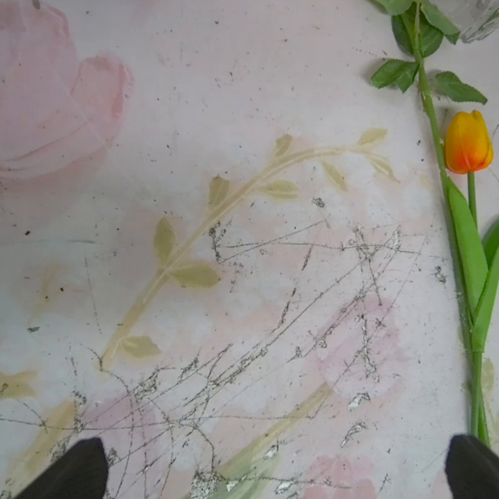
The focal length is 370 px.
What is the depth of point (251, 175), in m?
0.245
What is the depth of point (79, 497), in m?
0.084
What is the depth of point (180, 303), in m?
0.219
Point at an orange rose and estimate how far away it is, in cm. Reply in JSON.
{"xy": [468, 144], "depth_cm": 27.0}
